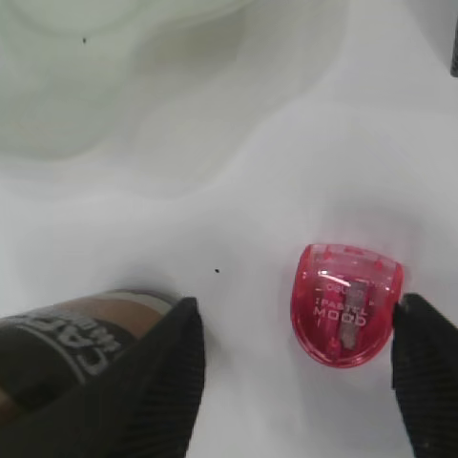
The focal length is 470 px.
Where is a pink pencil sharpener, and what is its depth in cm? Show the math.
Location: (346, 303)
Endpoints: (329, 365), (357, 247)
Size in the image = √((357 − 329)² + (365 − 247)²) = 121 px
Real size ≈ 4.1 cm
Distance = focal length × real size / size in the image = 470 × 4.1 / 121 = 15.9 cm
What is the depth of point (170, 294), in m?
0.191
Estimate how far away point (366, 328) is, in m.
0.154
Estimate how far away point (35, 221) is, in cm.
20.7
